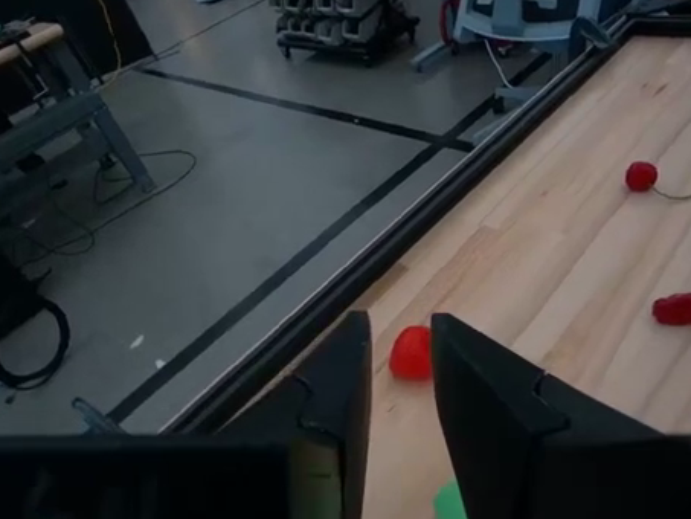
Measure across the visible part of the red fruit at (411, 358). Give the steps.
Real size ≈ 3.6 cm
Edge pixels: (411, 327), (411, 379)
Apparent size = 379 − 327 = 52 px
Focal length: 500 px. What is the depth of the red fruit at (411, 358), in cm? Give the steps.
Depth = focal length × real size ÷ apparent size = 500 × 3.6 ÷ 52 = 34.6 cm
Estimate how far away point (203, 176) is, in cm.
260.5
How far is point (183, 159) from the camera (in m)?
2.815
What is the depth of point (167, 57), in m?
4.582
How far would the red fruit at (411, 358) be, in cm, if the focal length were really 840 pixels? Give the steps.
Depth = focal length × real size ÷ apparent size = 840 × 3.6 ÷ 52 = 58.2 cm
